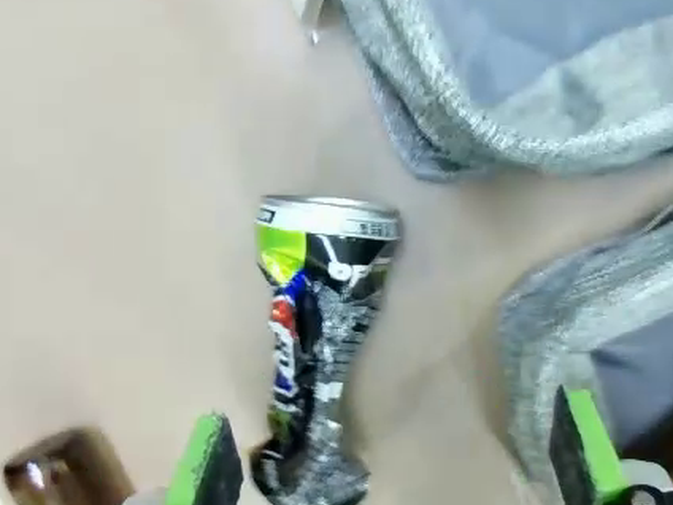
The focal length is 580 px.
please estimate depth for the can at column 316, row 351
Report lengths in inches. Approximately 8.2 in.
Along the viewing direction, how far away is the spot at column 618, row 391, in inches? Roughly 9.0 in from the viewpoint.
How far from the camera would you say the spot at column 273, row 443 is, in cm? Maybe 22.3 cm.
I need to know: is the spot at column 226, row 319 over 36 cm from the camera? No.
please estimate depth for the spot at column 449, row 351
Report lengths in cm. That's 24.8 cm.
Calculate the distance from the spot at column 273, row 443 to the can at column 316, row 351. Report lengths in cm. The distance is about 4.7 cm.
